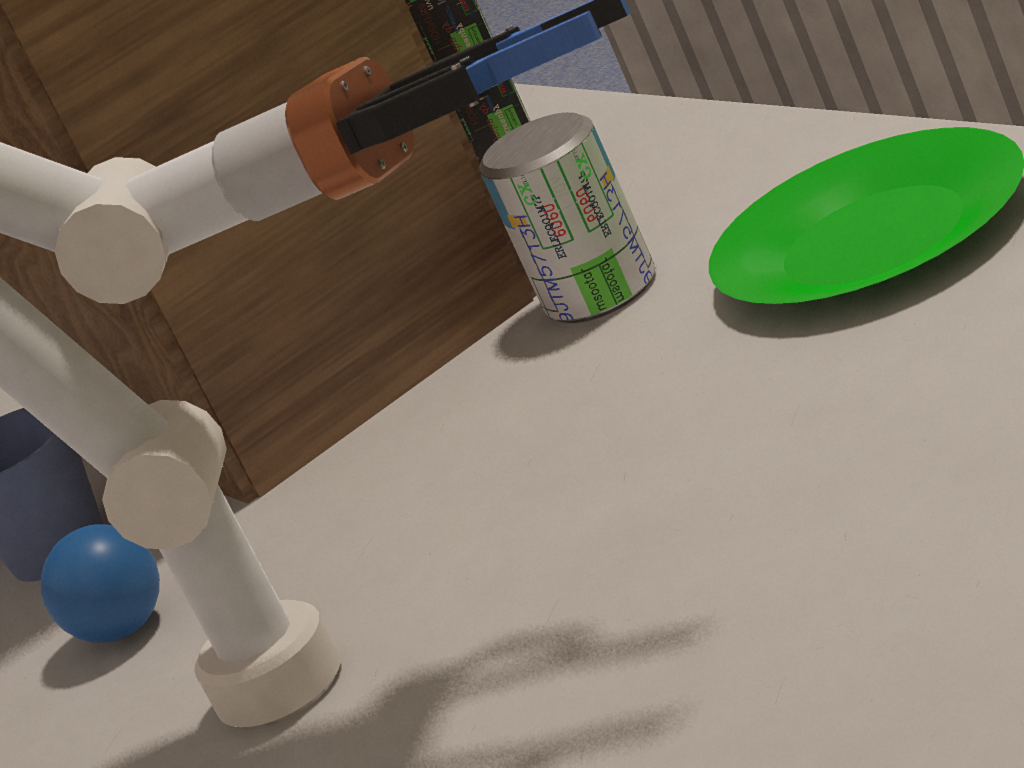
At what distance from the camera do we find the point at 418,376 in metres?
1.77

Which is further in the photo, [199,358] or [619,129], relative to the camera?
[619,129]

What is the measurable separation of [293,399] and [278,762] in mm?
335

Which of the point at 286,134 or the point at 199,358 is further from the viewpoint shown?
the point at 199,358

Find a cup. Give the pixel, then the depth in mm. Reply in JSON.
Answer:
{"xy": [38, 494], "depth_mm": 1719}

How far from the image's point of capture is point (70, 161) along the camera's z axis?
5.341ft

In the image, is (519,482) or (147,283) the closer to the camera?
(147,283)

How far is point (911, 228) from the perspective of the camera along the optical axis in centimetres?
167.0

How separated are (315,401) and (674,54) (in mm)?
788

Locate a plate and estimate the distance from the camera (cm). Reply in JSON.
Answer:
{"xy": [866, 215], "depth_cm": 171.0}

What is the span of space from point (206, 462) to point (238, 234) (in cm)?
28.5

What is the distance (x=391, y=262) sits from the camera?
1.75 meters

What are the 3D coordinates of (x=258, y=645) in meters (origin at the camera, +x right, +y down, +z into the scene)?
(-0.130, 0.134, 1.474)

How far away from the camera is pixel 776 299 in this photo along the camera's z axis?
1627mm

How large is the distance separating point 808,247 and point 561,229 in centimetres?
14.7

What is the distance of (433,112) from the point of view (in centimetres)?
131.6

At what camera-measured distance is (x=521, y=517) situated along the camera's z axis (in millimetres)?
1566

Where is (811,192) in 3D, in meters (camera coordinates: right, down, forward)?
(0.182, -0.116, 1.749)

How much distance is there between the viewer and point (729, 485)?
4.929ft
